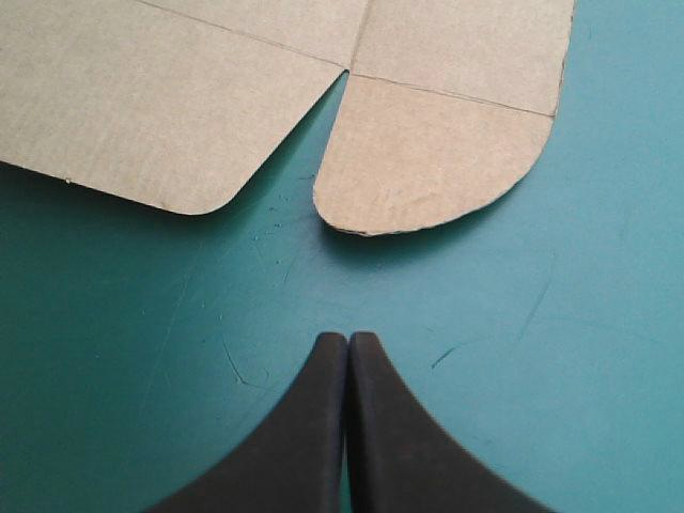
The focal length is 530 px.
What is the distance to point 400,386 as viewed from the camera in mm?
93

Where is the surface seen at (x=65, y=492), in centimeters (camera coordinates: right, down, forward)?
(-9.9, 9.4, 19.1)

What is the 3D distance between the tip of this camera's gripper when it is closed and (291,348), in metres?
0.09

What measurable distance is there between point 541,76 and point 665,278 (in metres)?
0.10

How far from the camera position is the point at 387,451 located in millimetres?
74

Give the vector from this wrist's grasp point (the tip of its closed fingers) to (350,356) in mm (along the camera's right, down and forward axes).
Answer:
(0, -8, -18)

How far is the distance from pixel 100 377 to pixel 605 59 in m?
0.27

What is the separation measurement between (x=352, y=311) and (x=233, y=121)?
9.9 cm

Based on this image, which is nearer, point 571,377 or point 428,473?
point 428,473

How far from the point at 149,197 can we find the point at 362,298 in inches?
3.86

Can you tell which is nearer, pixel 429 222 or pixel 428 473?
pixel 428 473

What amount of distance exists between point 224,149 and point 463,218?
4.24 inches

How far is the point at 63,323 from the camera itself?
0.703 feet

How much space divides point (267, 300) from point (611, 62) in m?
0.20

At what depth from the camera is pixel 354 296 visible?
0.714 ft

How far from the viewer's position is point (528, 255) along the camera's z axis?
22.3 cm

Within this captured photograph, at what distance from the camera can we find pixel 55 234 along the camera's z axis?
22.8 centimetres

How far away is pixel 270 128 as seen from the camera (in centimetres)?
23.5

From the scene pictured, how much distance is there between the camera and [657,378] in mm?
204

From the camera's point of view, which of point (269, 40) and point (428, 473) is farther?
point (269, 40)

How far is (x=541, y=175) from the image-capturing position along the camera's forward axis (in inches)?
9.26

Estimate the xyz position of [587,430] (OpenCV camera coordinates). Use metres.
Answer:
(0.092, 0.074, 0.198)

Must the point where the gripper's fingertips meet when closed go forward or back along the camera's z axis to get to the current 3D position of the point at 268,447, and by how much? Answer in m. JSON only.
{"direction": "back", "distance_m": 0.049}

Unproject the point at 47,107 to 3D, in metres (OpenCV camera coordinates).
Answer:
(-0.129, -0.055, 0.234)

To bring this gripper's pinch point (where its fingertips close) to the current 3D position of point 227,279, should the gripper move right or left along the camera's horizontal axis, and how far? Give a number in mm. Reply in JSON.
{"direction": "left", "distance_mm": 49}
